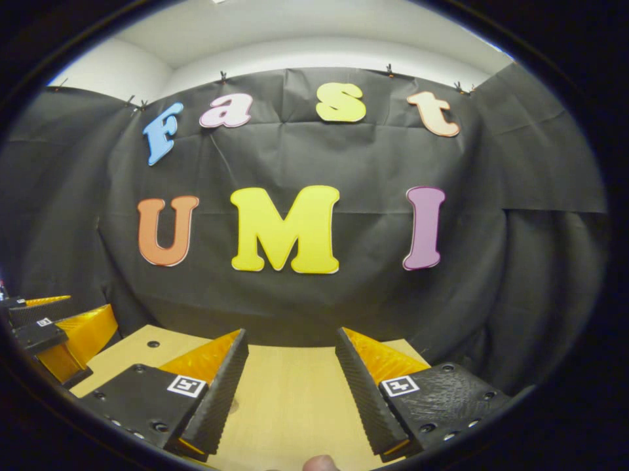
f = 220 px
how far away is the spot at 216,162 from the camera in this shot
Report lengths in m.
~0.672 metres
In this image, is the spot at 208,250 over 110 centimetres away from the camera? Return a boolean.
false
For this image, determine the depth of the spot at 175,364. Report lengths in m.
~0.077 metres
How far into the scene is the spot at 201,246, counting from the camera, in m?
~0.661 metres
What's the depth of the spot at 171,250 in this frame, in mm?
~647 millimetres
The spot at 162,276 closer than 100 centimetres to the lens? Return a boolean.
true
